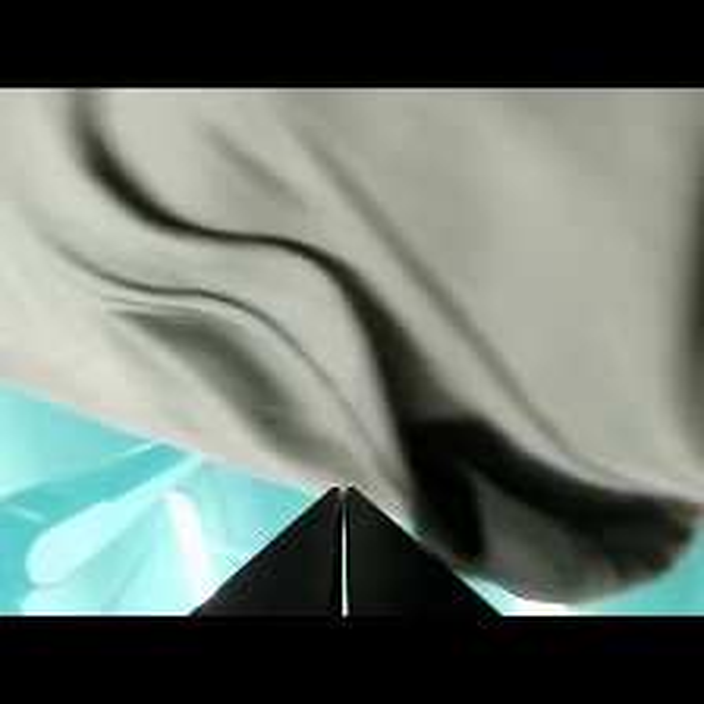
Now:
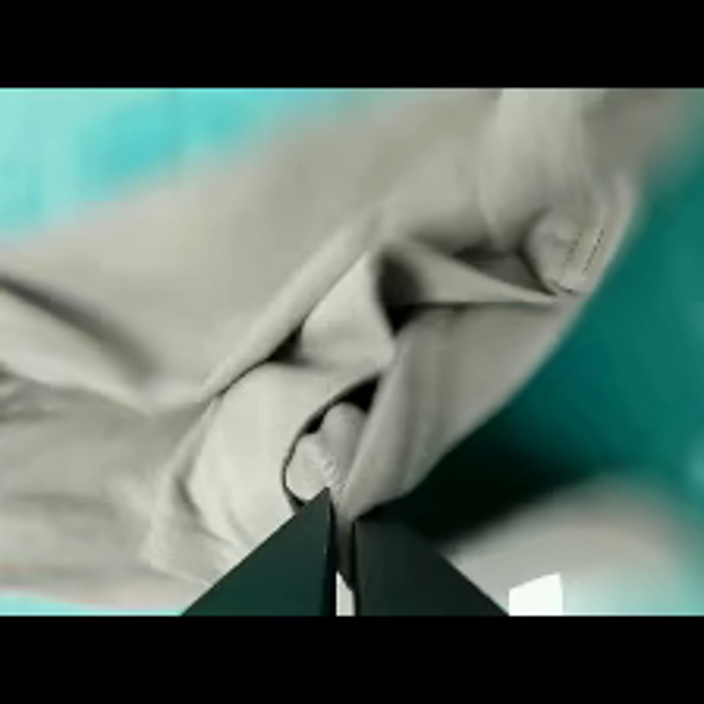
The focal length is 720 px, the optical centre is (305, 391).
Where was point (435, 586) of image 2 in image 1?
on the gripper
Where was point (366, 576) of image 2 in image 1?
on the gripper
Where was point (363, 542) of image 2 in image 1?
on the gripper
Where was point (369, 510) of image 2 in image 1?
on the gripper
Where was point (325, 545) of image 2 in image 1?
on the gripper
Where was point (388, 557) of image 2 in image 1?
on the gripper
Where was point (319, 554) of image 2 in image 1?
on the gripper
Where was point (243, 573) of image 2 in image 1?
on the gripper
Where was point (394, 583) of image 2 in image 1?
on the gripper
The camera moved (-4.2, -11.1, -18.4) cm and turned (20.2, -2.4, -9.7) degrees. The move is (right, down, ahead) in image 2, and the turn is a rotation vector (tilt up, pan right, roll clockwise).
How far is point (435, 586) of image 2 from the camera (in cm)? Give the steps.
In image 1: it moves with the camera, so can't triangulate
Estimated depth ≈ 11.2 cm
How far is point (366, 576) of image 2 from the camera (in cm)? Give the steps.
In image 1: it moves with the camera, so can't triangulate
Estimated depth ≈ 11.8 cm
